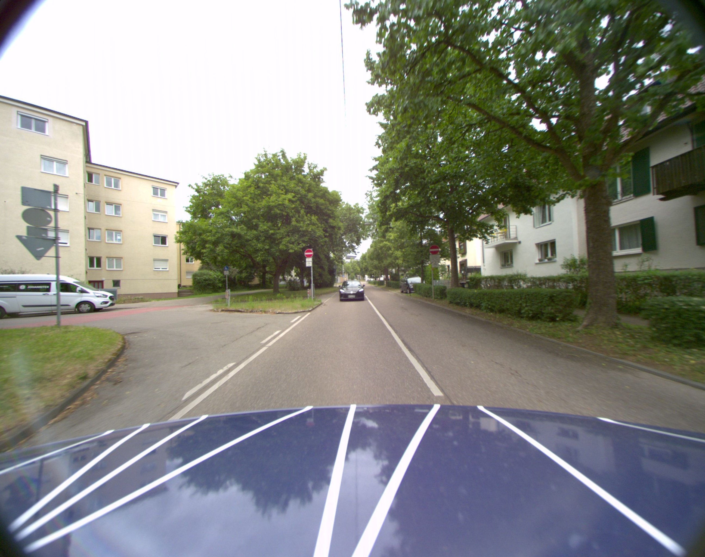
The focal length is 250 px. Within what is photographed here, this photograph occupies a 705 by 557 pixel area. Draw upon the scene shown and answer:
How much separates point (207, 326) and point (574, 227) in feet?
61.2

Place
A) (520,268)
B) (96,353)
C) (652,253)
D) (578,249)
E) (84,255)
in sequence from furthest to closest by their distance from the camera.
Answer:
1. (84,255)
2. (520,268)
3. (578,249)
4. (652,253)
5. (96,353)

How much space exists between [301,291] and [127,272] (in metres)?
18.7

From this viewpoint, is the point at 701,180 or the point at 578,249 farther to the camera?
the point at 578,249

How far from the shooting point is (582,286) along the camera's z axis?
9966mm

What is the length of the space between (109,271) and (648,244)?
40.9 m

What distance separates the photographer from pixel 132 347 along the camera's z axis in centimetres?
686

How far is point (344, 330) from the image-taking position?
26.5 ft

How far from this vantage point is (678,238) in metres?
9.12

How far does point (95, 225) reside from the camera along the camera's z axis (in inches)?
1000

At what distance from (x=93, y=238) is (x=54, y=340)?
2944cm

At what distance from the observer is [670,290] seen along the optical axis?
7.17 meters

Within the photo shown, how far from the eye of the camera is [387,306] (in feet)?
47.0

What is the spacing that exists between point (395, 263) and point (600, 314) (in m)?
26.4

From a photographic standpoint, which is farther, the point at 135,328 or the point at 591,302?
the point at 135,328

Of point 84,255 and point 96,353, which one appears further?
point 84,255

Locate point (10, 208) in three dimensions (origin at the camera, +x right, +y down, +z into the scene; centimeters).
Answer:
(-2561, -542, 1846)

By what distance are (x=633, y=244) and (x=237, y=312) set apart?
1901 centimetres

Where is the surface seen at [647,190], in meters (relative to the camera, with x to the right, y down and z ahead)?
(11.94, -3.70, 10.07)

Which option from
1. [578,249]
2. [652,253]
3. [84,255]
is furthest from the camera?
[84,255]

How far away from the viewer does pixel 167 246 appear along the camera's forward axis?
97.4 ft

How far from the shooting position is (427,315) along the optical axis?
416 inches

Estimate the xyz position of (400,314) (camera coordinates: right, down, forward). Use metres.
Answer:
(2.07, 1.48, 10.90)
